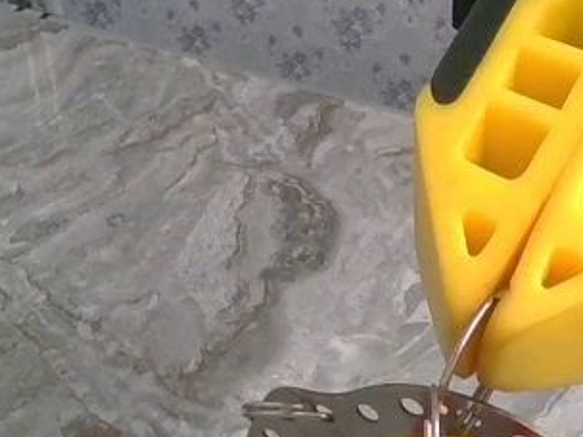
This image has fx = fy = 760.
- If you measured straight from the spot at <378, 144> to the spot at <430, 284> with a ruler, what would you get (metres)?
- 0.554 metres.
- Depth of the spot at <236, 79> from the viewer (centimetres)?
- 72.6 centimetres.
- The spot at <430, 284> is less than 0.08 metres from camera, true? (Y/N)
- N.
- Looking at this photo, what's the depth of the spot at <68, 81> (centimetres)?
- 70.5 centimetres.
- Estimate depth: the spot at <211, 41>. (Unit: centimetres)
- 83.4 centimetres.
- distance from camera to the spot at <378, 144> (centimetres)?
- 65.7 centimetres.
